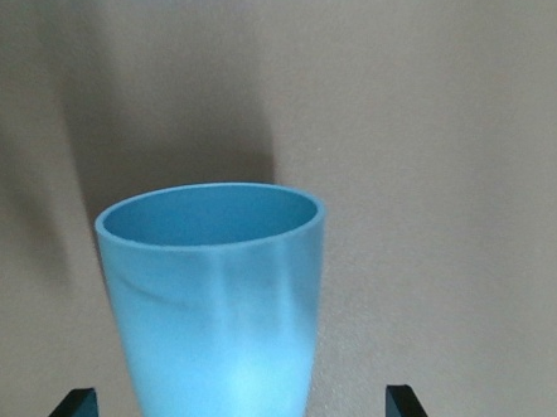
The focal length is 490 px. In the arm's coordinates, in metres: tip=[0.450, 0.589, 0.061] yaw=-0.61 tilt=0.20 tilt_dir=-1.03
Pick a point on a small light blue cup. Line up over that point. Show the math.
Small light blue cup: pixel (212, 266)
Going straight down, the gripper lands at: (243, 394)
Gap right in the image ~ -0.010 m
Gap up in the image ~ 0.051 m
Image right, in the arm's axes = (cos(yaw), sin(yaw)) = (cos(-0.61), sin(-0.61)) = (0.820, -0.573)
Image up, in the arm's axes = (-sin(yaw), cos(yaw)) = (0.573, 0.820)
Move = gap right * image right + gap up * image up = -0.010 * (0.820, -0.573) + 0.051 * (0.573, 0.820) = (0.021, 0.048) m
New position = tip + move = (0.450, 0.589) + (0.021, 0.048) = (0.471, 0.637) m
Length of the move = sqrt(0.021**2 + 0.048**2) = 0.052 m
Lined up to begin with (within 0.02 m)? 0.052 >= 0.02, so no
